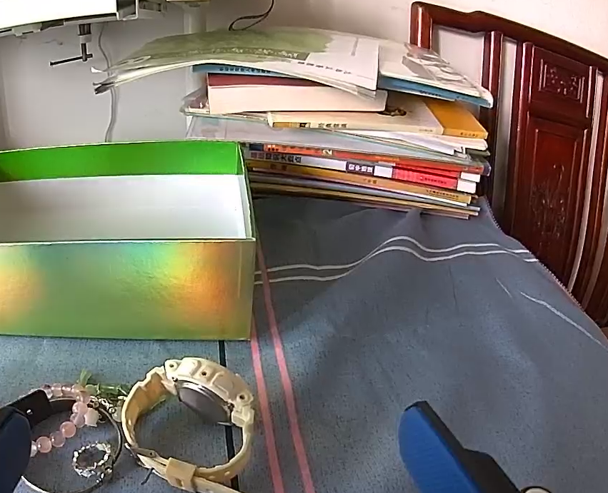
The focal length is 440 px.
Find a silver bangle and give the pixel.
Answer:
(74, 487)

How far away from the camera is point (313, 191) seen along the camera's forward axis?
45.2cm

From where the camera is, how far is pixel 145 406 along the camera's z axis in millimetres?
201

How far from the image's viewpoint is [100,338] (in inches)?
10.13

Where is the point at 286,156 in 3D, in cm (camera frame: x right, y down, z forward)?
(-1.6, -9.5, 46.2)

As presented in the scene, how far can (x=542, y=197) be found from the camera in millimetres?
756

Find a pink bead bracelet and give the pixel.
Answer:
(63,434)

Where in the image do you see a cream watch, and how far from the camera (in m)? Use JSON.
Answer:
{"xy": [203, 416], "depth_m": 0.210}

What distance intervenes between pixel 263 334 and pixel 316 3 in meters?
0.520

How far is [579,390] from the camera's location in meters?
0.258

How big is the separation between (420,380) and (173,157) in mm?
296

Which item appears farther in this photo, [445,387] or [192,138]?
[192,138]

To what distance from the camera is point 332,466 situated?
19.8 cm

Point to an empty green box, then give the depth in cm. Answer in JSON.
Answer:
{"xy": [74, 290], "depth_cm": 23.1}

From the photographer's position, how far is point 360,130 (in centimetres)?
41.5

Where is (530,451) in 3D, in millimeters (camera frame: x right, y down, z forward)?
(139, 113, 212)

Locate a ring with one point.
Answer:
(92, 457)

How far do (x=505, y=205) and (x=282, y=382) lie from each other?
2.218 ft

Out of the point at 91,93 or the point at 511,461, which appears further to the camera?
the point at 91,93

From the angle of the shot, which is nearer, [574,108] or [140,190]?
[140,190]

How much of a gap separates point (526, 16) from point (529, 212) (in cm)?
35.9

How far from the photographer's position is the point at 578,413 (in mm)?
240
